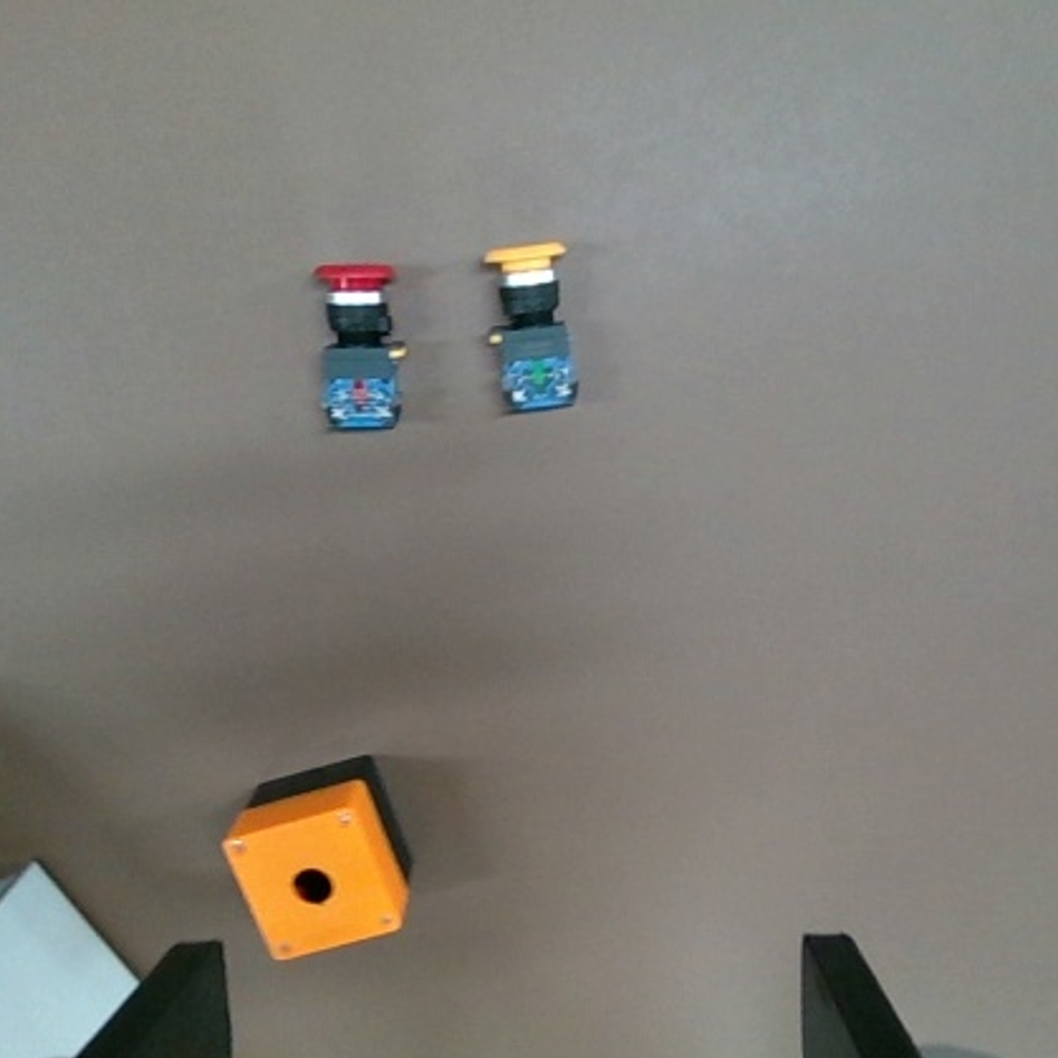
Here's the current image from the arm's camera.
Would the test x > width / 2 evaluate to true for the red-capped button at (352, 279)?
no
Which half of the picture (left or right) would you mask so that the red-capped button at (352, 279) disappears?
left
